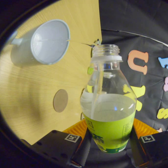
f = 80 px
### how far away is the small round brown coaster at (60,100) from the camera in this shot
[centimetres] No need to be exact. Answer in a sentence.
The small round brown coaster at (60,100) has a depth from the camera of 38 cm.

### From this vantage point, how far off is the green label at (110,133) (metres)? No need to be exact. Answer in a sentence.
From where the picture was taken, the green label at (110,133) is about 0.07 m away.

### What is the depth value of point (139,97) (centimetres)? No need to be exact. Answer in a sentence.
Point (139,97) sits 71 cm from the camera.

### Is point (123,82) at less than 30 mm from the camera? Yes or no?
no

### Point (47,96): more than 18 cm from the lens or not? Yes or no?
yes

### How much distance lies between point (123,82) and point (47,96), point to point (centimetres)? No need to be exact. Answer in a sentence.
As the crow flies, point (123,82) to point (47,96) is 28 cm.

